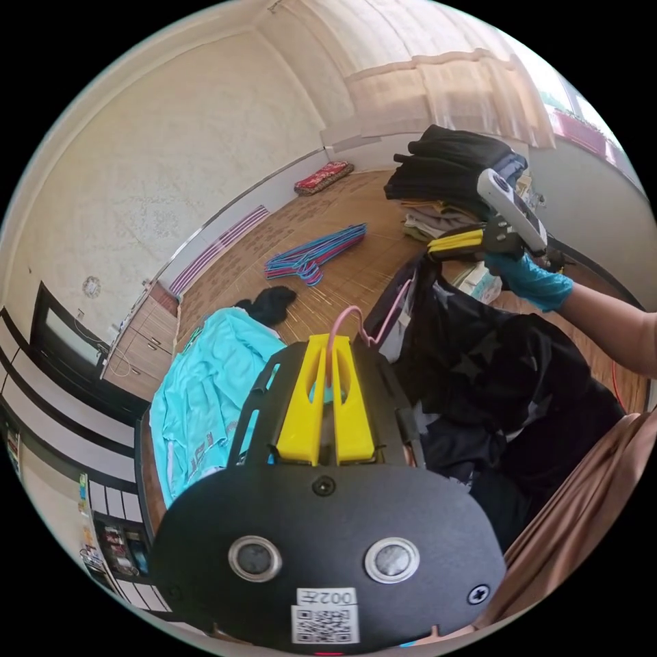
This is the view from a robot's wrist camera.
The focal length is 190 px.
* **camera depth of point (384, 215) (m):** 0.84
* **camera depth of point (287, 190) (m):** 1.85
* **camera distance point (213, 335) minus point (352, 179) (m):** -0.88
